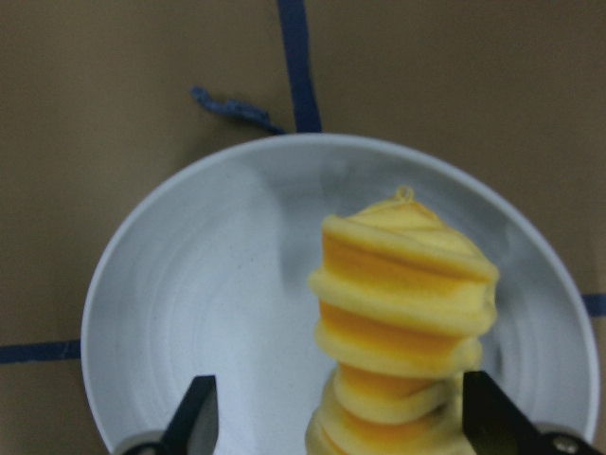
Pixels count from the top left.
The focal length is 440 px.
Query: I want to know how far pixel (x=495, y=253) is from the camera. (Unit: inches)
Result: 7.3 inches
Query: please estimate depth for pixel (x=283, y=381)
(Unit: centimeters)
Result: 21.4 centimeters
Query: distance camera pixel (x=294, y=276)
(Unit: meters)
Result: 0.200 meters
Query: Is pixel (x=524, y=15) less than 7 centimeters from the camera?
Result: nope
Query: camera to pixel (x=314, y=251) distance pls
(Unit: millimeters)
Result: 196 millimeters
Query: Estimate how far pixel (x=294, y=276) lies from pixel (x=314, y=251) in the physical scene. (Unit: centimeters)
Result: 1.5 centimeters
